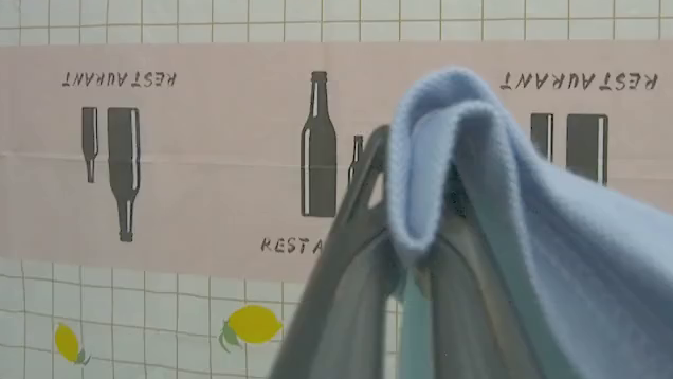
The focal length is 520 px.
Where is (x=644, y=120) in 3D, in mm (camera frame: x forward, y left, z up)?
(550, -351, 76)

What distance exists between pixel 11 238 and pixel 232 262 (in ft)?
1.118

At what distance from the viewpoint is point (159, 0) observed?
671mm

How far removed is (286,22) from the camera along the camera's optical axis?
63.3cm

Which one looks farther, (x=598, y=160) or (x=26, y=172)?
(x=26, y=172)

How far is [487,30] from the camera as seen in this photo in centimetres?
57.5

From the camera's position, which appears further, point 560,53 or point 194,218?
point 194,218

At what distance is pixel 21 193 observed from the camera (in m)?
0.773

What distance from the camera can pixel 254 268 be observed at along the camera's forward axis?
69.7 centimetres

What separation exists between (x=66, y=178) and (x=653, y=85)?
76.6 cm

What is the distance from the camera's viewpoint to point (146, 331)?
0.753m

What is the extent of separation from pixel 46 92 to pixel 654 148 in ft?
2.596

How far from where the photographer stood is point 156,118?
69.8 cm

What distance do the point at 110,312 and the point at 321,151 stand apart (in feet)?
1.231

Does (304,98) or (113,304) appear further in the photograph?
(113,304)

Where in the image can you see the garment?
[665,314]

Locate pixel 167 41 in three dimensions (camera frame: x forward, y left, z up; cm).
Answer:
(67.7, 22.2, 19.5)

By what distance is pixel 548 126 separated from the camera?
1.894ft
